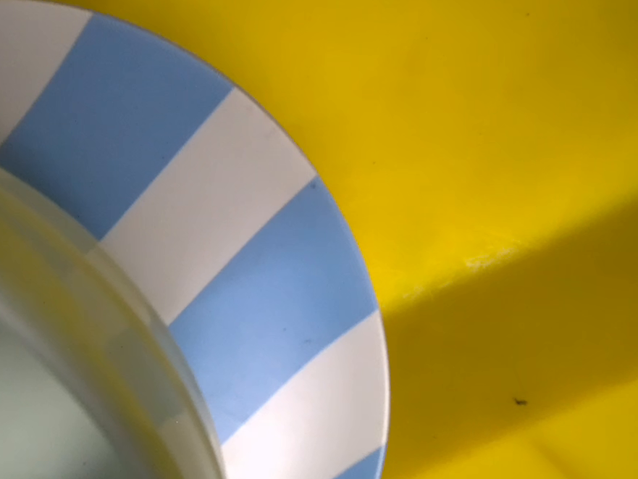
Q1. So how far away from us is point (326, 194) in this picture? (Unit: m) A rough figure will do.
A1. 0.13 m.

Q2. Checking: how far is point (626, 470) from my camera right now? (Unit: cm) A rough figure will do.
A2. 18 cm.

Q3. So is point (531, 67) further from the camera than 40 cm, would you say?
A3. No.

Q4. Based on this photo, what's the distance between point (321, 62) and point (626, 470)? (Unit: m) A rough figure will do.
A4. 0.15 m.

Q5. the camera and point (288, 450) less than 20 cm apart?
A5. Yes.

